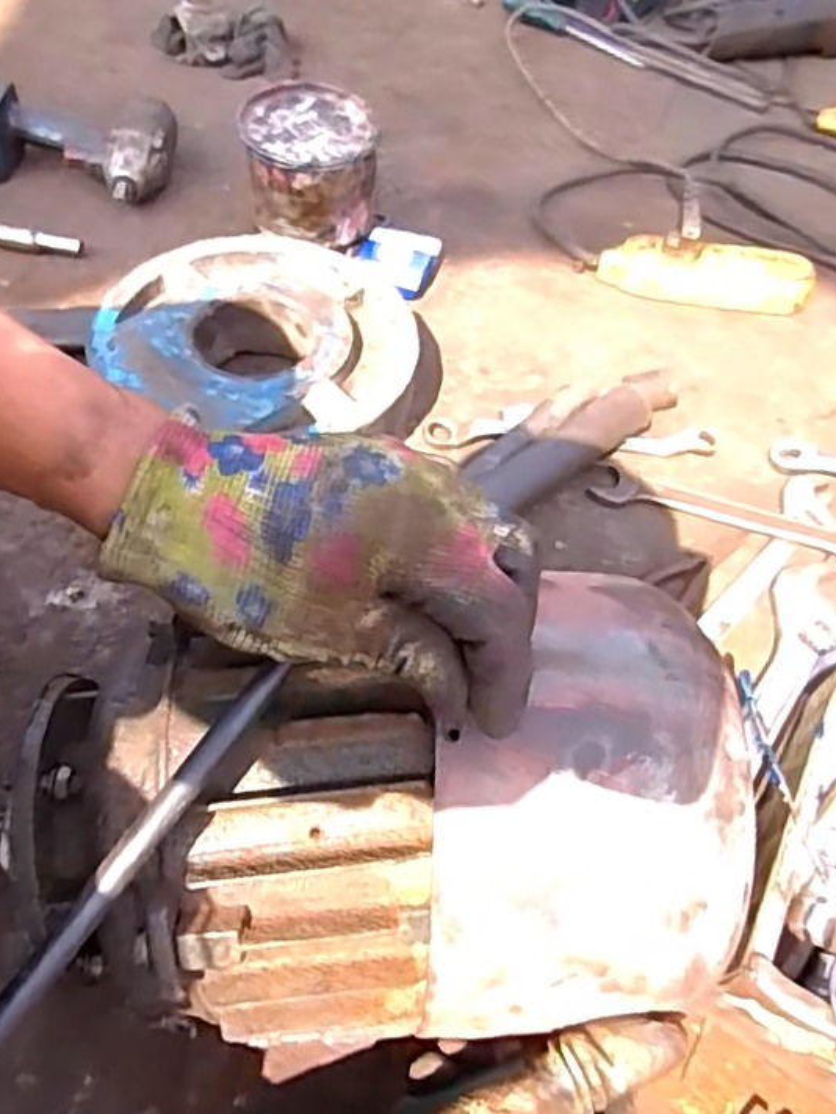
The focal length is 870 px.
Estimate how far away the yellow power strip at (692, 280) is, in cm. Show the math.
Opposite edges: (598, 258), (814, 287)
Real size ≈ 20.2 cm
Apparent size = √((814 − 598)² + (287 − 258)²) = 218 px
Depth = focal length × real size ÷ apparent size = 870 × 20.2 ÷ 218 = 80.6 cm
